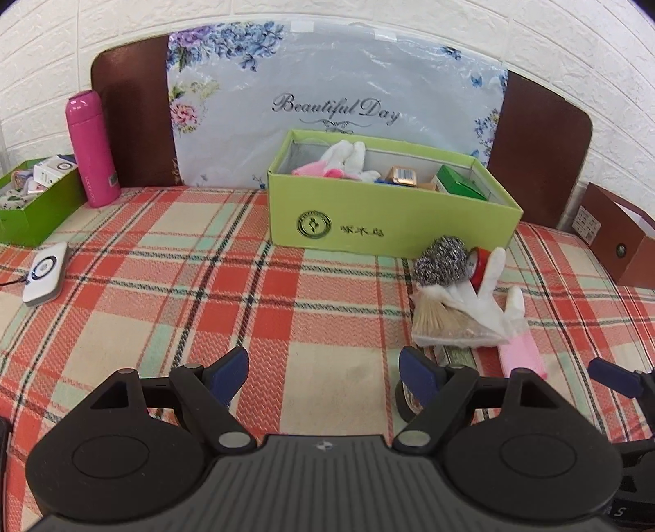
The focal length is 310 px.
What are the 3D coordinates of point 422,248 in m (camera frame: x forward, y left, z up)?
(0.321, -0.109, 0.032)

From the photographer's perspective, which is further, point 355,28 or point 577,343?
point 355,28

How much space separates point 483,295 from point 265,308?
0.719 feet

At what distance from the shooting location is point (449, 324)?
22.1 centimetres

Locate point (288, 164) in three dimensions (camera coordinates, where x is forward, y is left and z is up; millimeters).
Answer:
(357, 43, 139)

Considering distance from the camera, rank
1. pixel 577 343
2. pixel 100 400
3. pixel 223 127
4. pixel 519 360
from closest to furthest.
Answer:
pixel 100 400, pixel 519 360, pixel 577 343, pixel 223 127

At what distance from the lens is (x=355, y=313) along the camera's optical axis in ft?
0.895

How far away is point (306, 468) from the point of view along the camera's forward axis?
0.051m

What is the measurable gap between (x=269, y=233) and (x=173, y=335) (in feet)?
0.533

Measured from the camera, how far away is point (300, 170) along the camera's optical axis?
1.027 feet

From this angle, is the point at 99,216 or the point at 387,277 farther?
the point at 99,216

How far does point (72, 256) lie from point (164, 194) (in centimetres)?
17.4

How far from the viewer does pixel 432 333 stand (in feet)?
0.716

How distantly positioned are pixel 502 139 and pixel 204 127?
0.443m

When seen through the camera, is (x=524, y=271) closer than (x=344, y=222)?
No

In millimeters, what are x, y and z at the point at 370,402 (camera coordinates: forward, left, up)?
(211, -35, -93)

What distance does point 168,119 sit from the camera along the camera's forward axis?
14.41 inches

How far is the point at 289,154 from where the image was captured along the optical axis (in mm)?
366

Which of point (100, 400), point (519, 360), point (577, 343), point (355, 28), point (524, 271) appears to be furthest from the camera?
point (524, 271)

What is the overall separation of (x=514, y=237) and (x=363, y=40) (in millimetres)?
352

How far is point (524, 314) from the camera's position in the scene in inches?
11.35

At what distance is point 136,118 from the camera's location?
360 millimetres

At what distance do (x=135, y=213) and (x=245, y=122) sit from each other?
0.201 m
